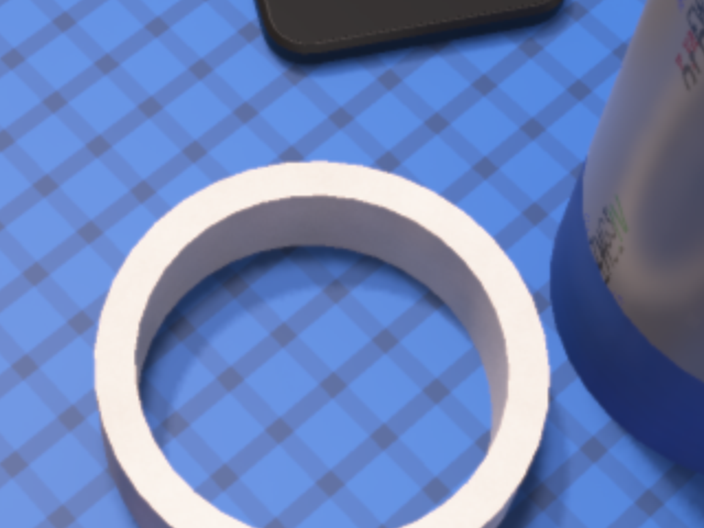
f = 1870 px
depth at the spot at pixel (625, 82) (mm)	346
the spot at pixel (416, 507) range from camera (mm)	394
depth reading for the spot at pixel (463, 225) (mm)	397
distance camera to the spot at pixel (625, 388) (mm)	392
